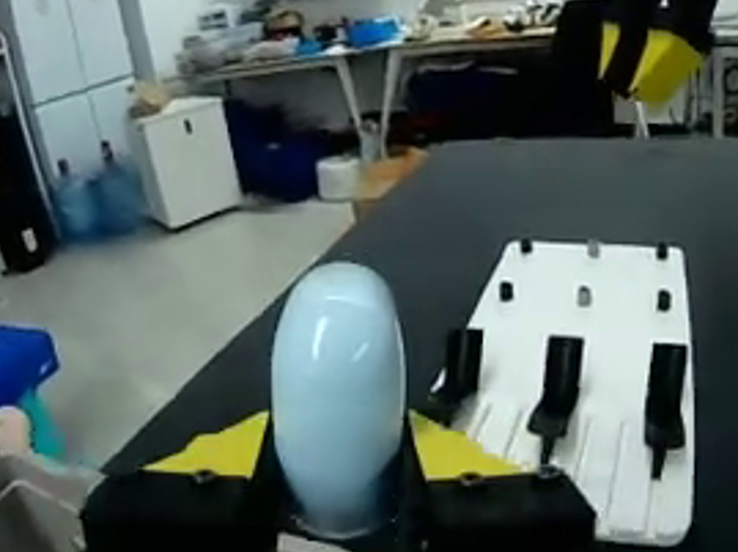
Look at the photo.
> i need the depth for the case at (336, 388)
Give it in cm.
Close to 9.6 centimeters.
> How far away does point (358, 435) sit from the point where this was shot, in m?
The camera is 0.093 meters from point (358, 435).
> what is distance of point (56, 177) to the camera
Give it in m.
Roughly 2.882 meters from the viewpoint.
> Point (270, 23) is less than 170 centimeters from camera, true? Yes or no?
No.
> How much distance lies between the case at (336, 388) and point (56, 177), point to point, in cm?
That's roughly 333.3 centimeters.
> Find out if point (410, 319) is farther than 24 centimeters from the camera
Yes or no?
Yes.
